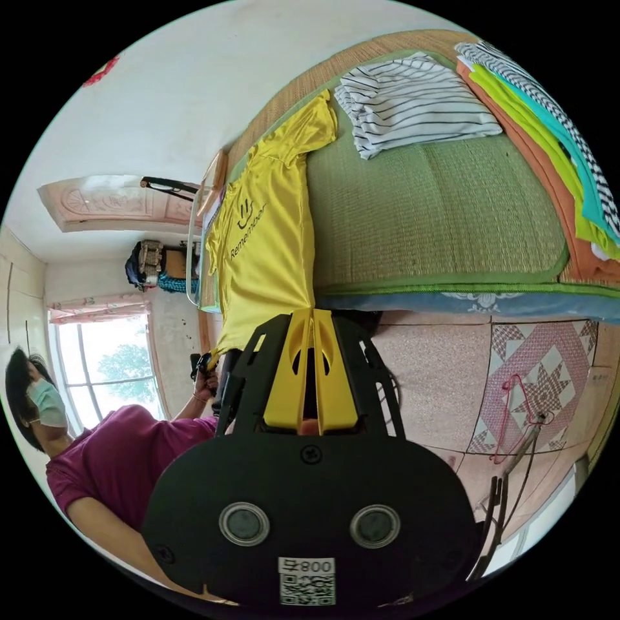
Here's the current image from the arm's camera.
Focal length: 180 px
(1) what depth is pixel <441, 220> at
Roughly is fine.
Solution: The depth is 19 centimeters.
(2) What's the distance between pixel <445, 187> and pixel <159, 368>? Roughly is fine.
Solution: I'd say 368 centimeters.
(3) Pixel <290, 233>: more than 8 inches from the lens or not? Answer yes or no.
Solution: Yes
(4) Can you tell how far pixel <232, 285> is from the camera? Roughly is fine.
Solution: The depth is 61 centimeters.
